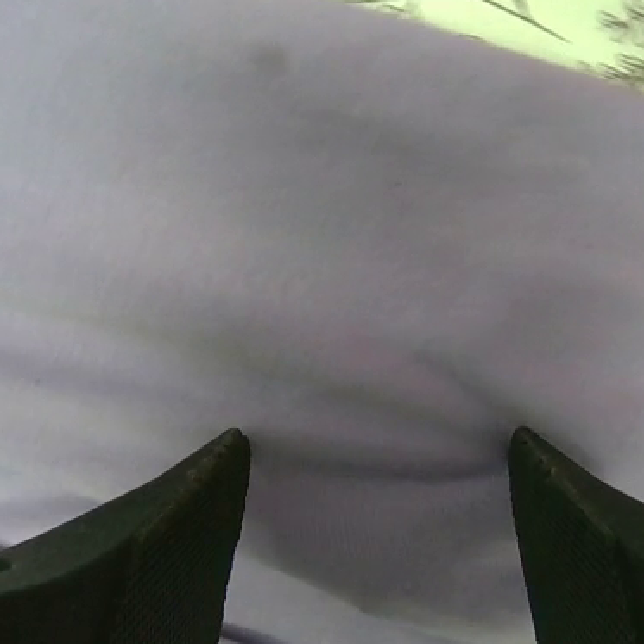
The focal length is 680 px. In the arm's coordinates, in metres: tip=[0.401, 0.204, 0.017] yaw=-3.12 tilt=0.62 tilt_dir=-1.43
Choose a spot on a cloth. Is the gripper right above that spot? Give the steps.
Cloth: pixel (159, 202)
Going straight down, the gripper lands at: (380, 435)
Gap right in the picture ≈ -0.048 m
Gap up in the picture ≈ 0.052 m
Picture right, in the arm's axes = (cos(yaw), sin(yaw)) = (cos(-3.12), sin(-3.12)) = (-1.000, -0.022)
Picture up, in the arm's axes = (-sin(yaw), cos(yaw)) = (0.022, -1.000)
Move = gap right * picture right + gap up * picture up = -0.048 * (-1.000, -0.022) + 0.052 * (0.022, -1.000) = (0.049, -0.051) m
New position = tip + move = (0.401, 0.204) + (0.049, -0.051) = (0.450, 0.153) m
Distance to move = sqrt(0.049^2 + (-0.051)^2) = 0.071 m
Lined up (within 0.02 m)? 0.071 >= 0.02, so no
